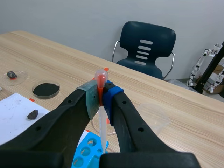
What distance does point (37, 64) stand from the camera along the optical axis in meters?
0.59

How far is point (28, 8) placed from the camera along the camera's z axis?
3.290 feet

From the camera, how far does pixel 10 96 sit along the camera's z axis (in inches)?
17.07

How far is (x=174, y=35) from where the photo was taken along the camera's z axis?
41.73 inches

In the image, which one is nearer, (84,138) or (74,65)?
(84,138)

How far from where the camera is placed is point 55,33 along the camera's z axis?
3.855 ft

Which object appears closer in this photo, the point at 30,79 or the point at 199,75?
the point at 30,79

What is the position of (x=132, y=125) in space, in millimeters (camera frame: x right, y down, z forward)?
(9, 21, 68)

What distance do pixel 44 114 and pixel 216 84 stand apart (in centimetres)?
198.1

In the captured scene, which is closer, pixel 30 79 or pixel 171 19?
pixel 30 79

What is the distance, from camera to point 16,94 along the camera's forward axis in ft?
1.46

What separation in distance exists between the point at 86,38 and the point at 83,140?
111.4cm

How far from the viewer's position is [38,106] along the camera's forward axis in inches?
16.52

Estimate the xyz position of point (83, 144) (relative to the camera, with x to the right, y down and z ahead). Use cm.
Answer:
(-6.1, 12.1, 27.2)

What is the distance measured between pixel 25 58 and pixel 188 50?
5.126ft

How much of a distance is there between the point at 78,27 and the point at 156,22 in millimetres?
708

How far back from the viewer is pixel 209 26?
1.36 meters
